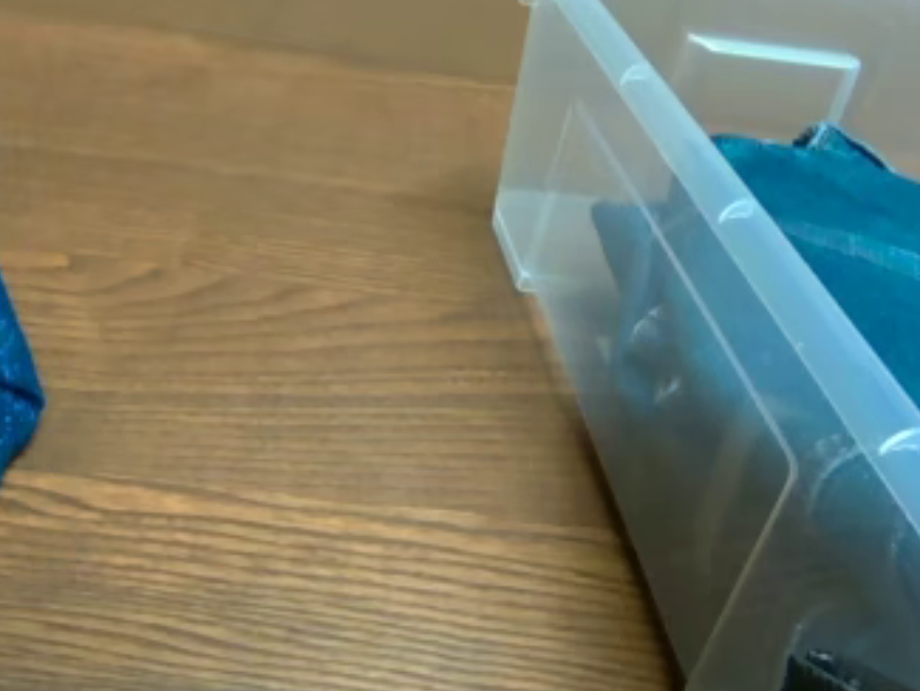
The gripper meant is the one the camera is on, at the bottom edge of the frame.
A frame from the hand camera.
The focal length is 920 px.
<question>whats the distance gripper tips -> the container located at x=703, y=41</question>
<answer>About 41.5 cm</answer>
